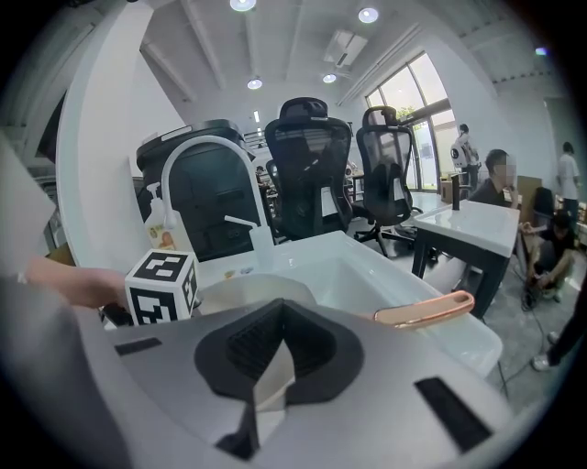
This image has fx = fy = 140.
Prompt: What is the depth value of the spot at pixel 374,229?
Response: 116.2 centimeters

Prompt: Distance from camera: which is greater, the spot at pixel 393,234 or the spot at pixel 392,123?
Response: the spot at pixel 393,234

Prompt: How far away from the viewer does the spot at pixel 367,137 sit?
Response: 71.5 centimeters

